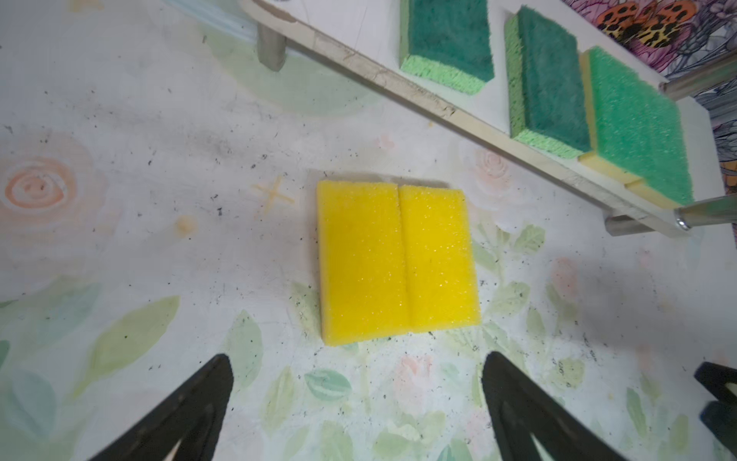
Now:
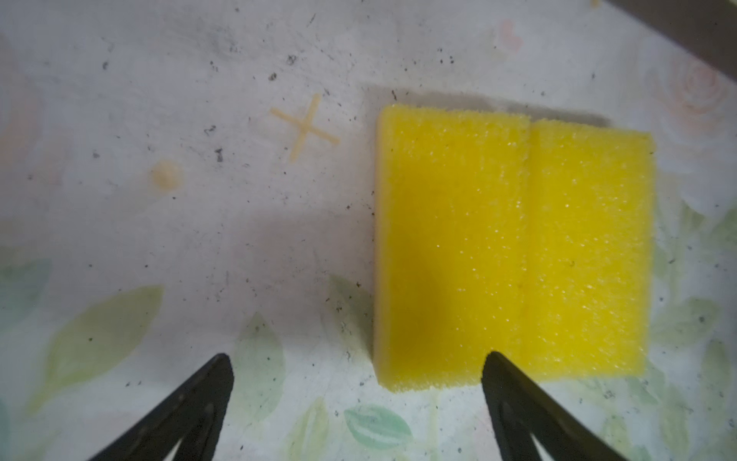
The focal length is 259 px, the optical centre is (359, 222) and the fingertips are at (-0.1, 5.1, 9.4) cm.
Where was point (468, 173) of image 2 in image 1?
[367, 214]
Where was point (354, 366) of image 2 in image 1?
[310, 342]
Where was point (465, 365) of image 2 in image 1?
[379, 331]
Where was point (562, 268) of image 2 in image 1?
[425, 263]
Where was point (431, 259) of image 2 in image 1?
[351, 264]
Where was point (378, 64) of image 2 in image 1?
[315, 158]
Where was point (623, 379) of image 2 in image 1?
[482, 337]
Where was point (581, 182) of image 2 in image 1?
[429, 216]
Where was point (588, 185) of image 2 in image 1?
[433, 218]
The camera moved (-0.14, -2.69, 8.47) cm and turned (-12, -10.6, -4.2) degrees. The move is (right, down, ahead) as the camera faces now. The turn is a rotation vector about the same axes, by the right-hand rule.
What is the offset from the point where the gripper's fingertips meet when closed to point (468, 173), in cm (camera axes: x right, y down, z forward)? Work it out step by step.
Match in image 1: (367, 214)
Lens distortion: small
With the camera's turn undone = (367, 214) rotated by (12, 10.6, 4.2) degrees = (420, 160)
Shift in x = 420 - 468 = -48 px
Pixels from centre = 420 - 359 = 61 px
Depth = (focal length * move right - pixels from centre * move ahead) / shift = (259 * (-0.14) - 61 * 8.47) / (-48) = (-36.26 - 516.67) / (-48) = -552.93 / (-48) = 11.5 cm
Right of the camera: about 4.8 cm
Down from the camera: about -2.0 cm
Offset = (right, down, depth) - fingertips = (4.8, -2.0, 11.5) - (-0.1, 5.1, 9.4) = (4.9, -7.1, 2.1) cm
Between the fingers? no
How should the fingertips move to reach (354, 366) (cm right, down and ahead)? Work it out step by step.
Match in image 1: (310, 342)
Lens distortion: small
With the camera's turn undone = (310, 342) rotated by (12, 10.6, 4.2) degrees = (354, 278)
Shift in y = 278 - 366 = -88 px
Pixels from centre = 278 - 222 = 56 px
Depth = (focal length * move down - pixels from centre * move ahead) / shift = (259 * (-2.69) - 56 * 8.47) / (-88) = (-696.71 - 474.32) / (-88) = -1171.03 / (-88) = 13.3 cm
Right of the camera: about -0.2 cm
Down from the camera: about 6.9 cm
Offset = (right, down, depth) - fingertips = (-0.2, 6.9, 13.3) - (-0.1, 5.1, 9.4) = (-0.1, 1.8, 3.9) cm
Between the fingers? no
